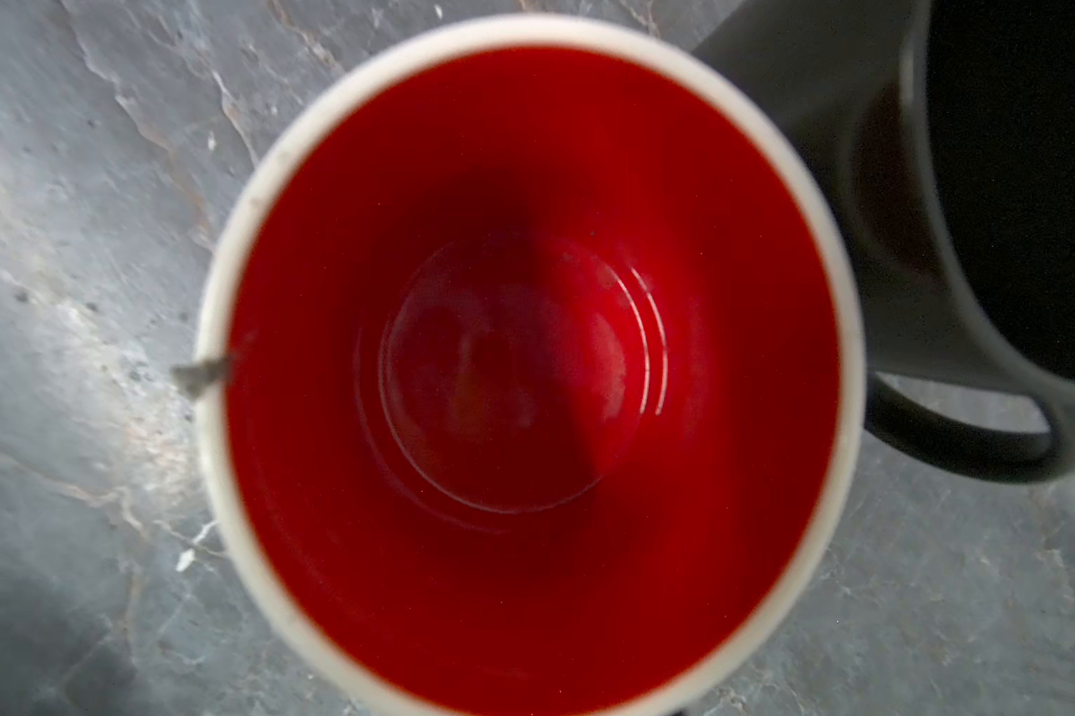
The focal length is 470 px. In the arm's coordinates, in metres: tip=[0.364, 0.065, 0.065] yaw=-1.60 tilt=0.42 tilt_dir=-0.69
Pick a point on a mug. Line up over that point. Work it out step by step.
Mug: at (528, 419)
Where the gripper would land: (504, 509)
Offset right in the picture ≈ 0.004 m
Offset up in the picture ≈ 0.031 m
Picture right, in the arm's axes = (cos(yaw), sin(yaw)) = (cos(-1.60), sin(-1.60)) = (-0.029, -1.000)
Picture up, in the arm's axes = (-sin(yaw), cos(yaw)) = (1.000, -0.029)
Move = offset right × picture right + offset up × picture up = 0.004 × (-0.029, -1.000) + 0.031 × (1.000, -0.029) = (0.031, -0.005) m
New position = tip + move = (0.364, 0.065) + (0.031, -0.005) = (0.395, 0.060) m
Distance to move = √(0.031² + (-0.005)²) = 0.031 m
Lined up before the move (within 0.02 m)? 0.031 ≥ 0.02, so no
